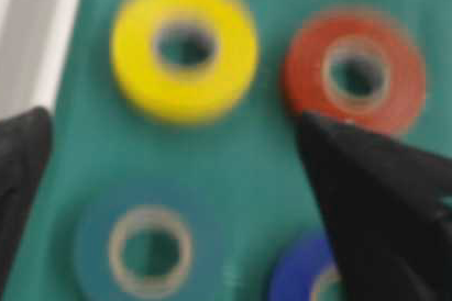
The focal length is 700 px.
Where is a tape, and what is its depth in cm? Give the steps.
Location: (193, 8)
Edges: (111, 49), (257, 49)
Size in the image = 257 - 111 = 146 px
Physical size: about 7.7 cm
Depth = focal length * physical size / size in the image = 700 * 7.7 / 146 = 36.9 cm
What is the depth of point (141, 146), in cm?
36.3
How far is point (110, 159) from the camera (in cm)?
35.9
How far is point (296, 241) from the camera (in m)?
0.354
